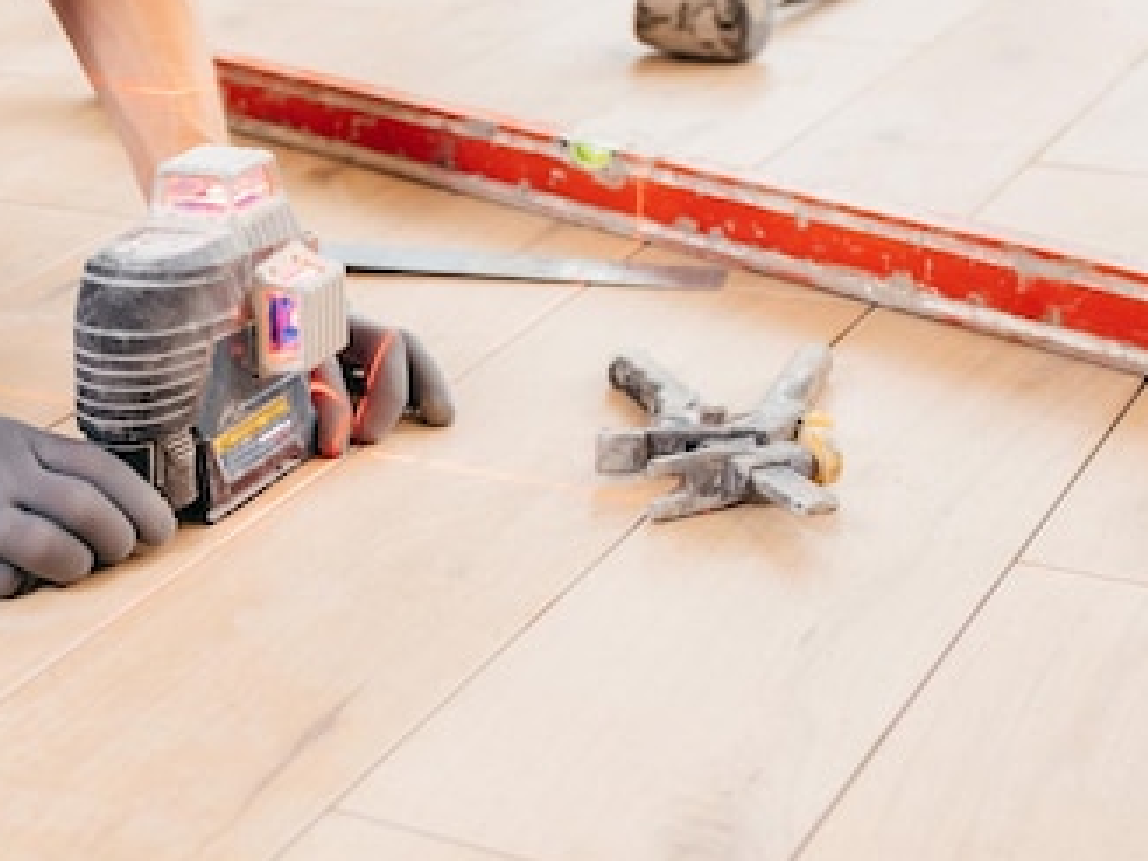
depth from camera for pixel (x=285, y=635)
Use feet.
5.5
closer one? the rubber mallet at (x=726, y=12) / the metal tool on floor at (x=519, y=267)
metal tool on floor
So is pixel (x=551, y=418) further from the camera than 3.5 ft, would you say?
yes
Report the depth value at pixel (x=1009, y=621). Use feet.
5.4
Give me the range from the camera to pixel (x=355, y=621). Use feet.
5.6
